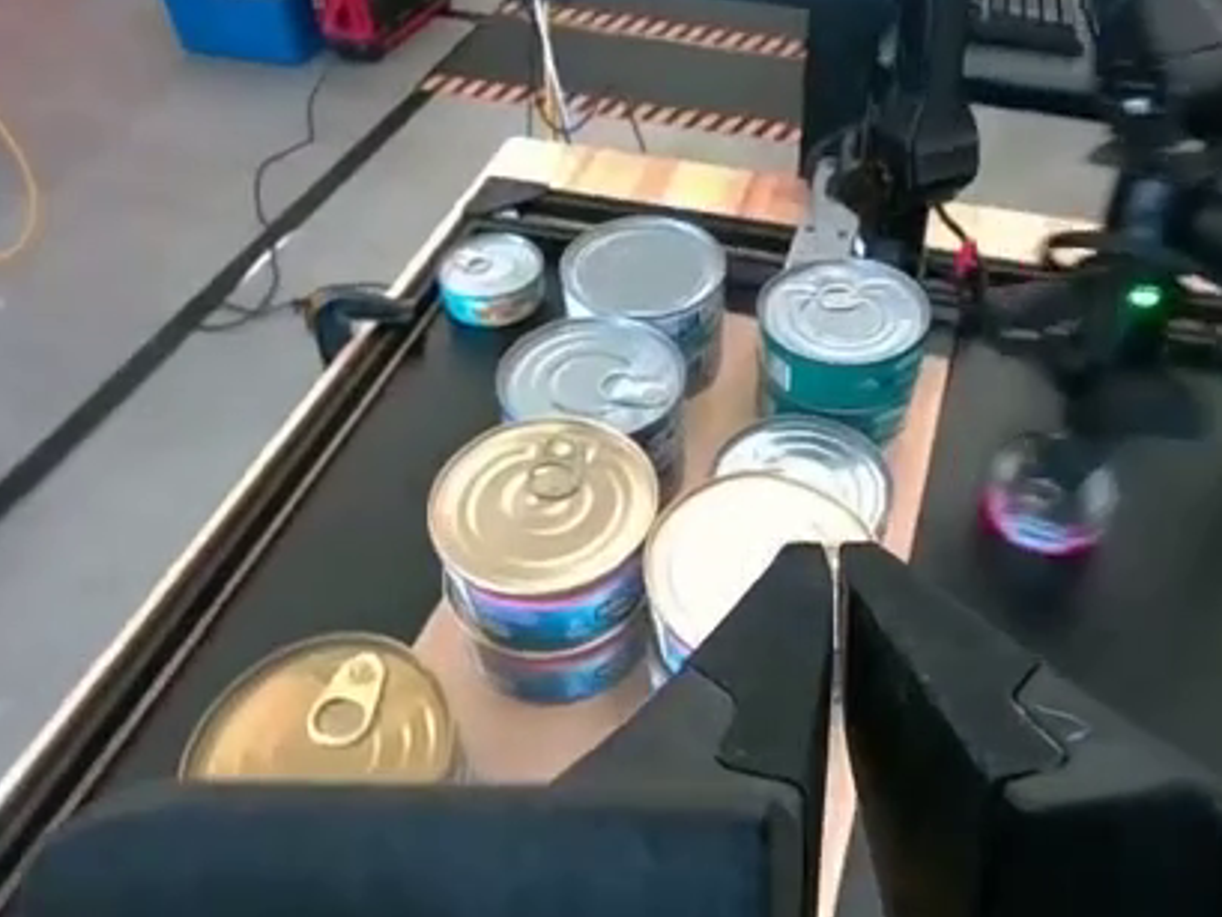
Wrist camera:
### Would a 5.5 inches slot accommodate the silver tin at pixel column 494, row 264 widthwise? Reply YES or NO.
YES

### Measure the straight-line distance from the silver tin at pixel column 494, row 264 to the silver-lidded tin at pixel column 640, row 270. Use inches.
~12.9 inches

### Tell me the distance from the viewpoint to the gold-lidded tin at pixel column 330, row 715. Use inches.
~12.9 inches

